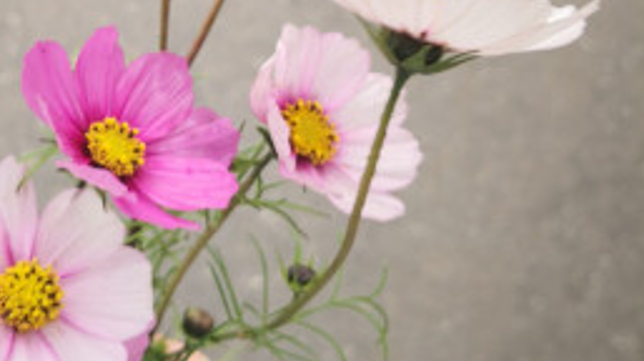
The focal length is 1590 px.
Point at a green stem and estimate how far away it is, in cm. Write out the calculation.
Location: (349, 226)
Endpoints: (256, 337), (409, 76)
Apparent size = √((409 − 256)² + (337 − 76)²) = 303 px
True size ≈ 6.5 cm
Distance = focal length × true size ÷ apparent size = 1590 × 6.5 ÷ 303 = 34.1 cm
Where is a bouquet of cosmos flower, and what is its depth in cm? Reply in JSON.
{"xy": [144, 161], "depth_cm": 33.3}
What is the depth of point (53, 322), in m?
0.318
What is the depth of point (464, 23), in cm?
31.6
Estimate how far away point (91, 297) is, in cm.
31.8
